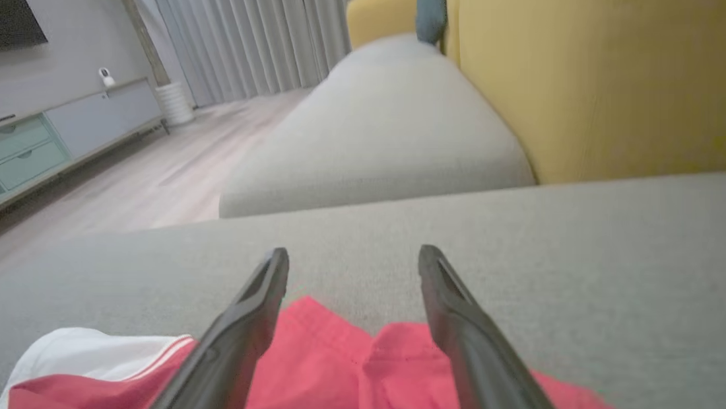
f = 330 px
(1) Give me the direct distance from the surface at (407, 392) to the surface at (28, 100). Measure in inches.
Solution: Roughly 120.8 in.
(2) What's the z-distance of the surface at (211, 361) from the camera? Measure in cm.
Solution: The surface at (211, 361) sits about 6.3 cm away.
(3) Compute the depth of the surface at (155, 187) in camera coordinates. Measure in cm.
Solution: It's 171.4 cm away.
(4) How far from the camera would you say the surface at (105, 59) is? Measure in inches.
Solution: The depth is 105.3 in.
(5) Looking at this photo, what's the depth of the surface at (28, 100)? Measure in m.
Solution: It's 2.049 m away.
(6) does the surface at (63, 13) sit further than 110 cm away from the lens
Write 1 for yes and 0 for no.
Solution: 1
